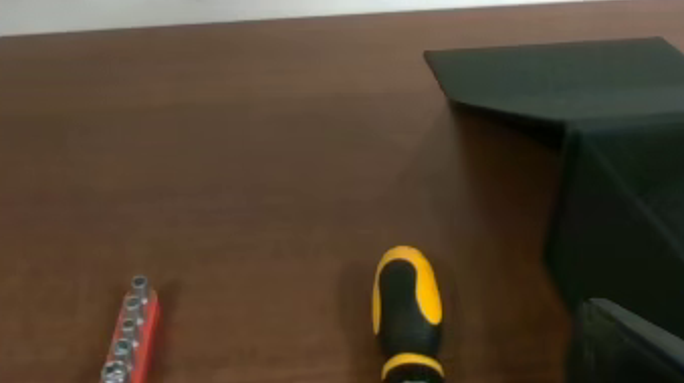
What horizontal-and-vertical displacement aligns the gripper with the socket strip at pixel (124, 377) in centimeters? Count left and up as positive.
=> +5.6, -14.4
Give the lateral move that would center the gripper on the screwdriver at pixel (406, 289). Answer in centimeters. Count left as positive.
=> -6.4
how far ahead of the gripper tips is the screwdriver at pixel (406, 289) along its axis
Answer in centimeters.
=> 15.3
The socket strip at pixel (124, 377): still ahead of the fingertips after they advance 10 cm in the direction they face? True or false?
=> true
